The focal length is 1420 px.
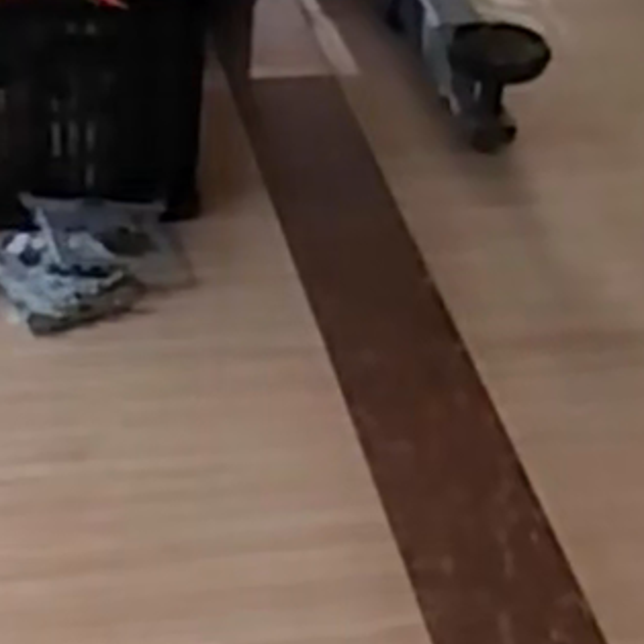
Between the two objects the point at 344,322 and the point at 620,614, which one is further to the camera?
the point at 344,322

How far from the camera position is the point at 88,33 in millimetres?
1586

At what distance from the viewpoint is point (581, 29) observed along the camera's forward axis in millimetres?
2773

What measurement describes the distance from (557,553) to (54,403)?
51.9 centimetres

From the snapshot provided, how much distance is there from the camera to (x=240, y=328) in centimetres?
154.8

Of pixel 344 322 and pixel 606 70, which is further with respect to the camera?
pixel 606 70

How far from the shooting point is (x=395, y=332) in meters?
1.56

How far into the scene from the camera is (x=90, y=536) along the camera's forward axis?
1.30m

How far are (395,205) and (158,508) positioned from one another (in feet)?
2.05

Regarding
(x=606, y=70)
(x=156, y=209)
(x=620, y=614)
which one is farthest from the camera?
(x=606, y=70)

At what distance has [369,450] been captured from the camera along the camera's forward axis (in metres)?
1.41

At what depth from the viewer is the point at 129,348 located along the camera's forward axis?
1505mm

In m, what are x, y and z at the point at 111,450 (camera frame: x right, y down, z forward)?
(-0.208, 0.127, 1.384)

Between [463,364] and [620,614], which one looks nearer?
[620,614]

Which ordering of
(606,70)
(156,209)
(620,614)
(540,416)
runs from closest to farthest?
(620,614), (540,416), (156,209), (606,70)

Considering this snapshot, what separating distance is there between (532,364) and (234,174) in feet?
1.59

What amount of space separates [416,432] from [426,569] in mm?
181

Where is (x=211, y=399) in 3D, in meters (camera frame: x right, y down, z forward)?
(-0.113, 0.080, 1.449)

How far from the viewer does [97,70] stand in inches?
63.30

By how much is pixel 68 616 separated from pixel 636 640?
0.50 metres

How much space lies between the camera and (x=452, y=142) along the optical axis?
195.7 centimetres

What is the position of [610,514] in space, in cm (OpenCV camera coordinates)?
(27.4, 18.4, 136.7)

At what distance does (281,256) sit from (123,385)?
11.91 inches
